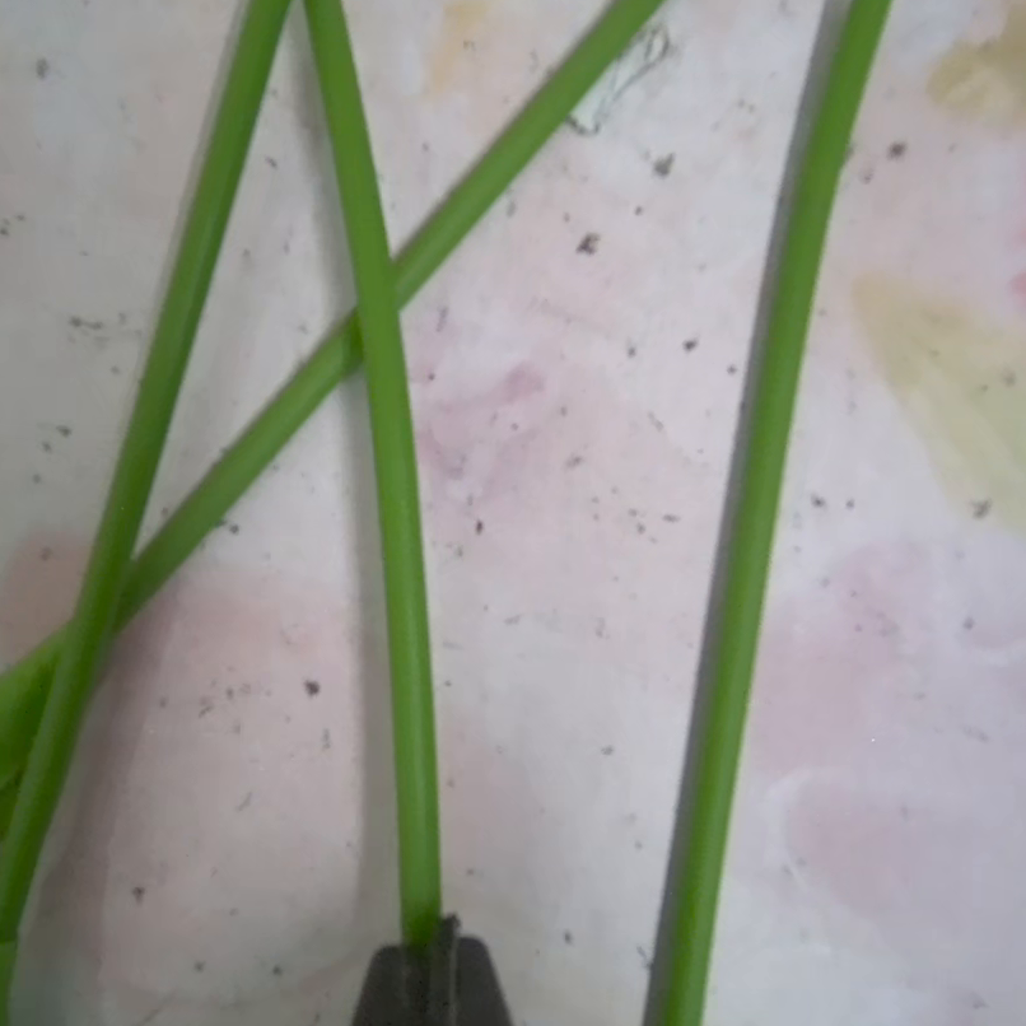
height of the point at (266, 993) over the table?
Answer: 0.0 cm
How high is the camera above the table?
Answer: 11.2 cm
